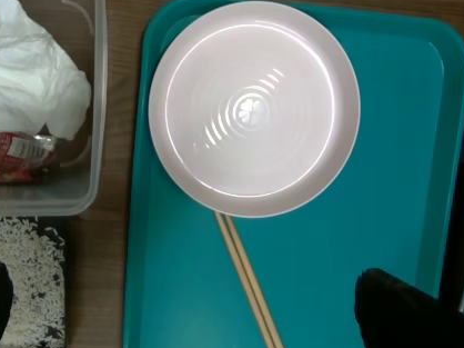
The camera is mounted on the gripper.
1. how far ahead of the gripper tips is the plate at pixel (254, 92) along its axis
Around 24.8 centimetres
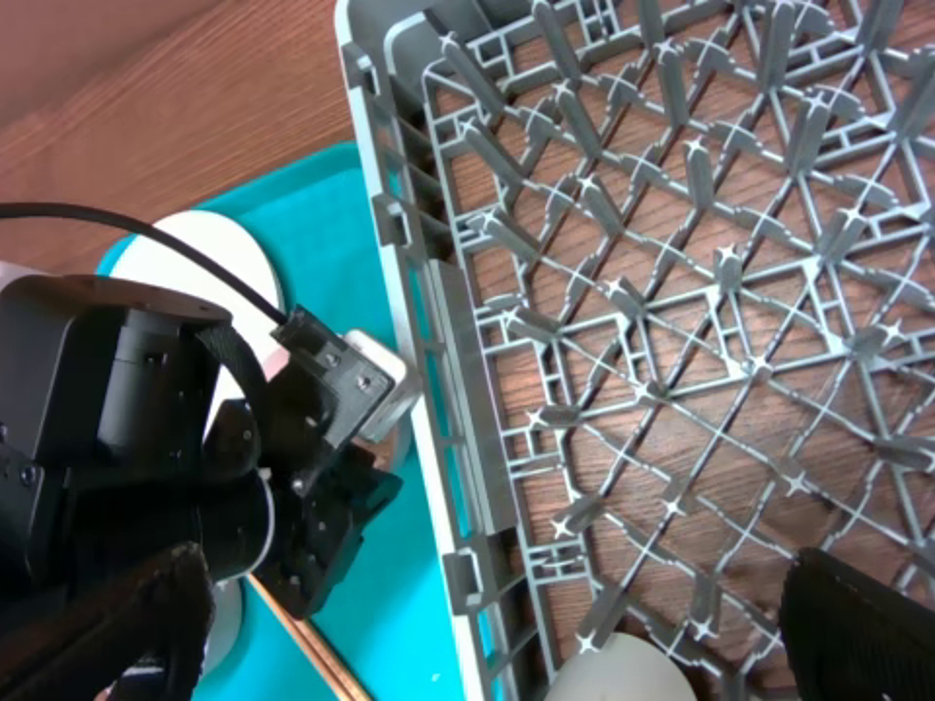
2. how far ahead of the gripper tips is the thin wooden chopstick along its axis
Around 23.0 centimetres
